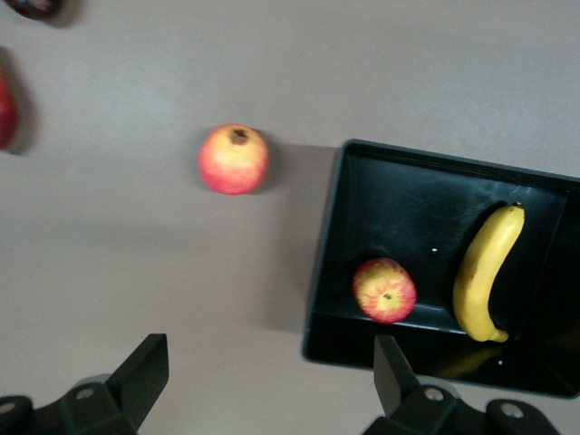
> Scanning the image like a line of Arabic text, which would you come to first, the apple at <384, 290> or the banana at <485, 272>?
the banana
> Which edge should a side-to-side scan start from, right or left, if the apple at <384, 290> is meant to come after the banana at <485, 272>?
right
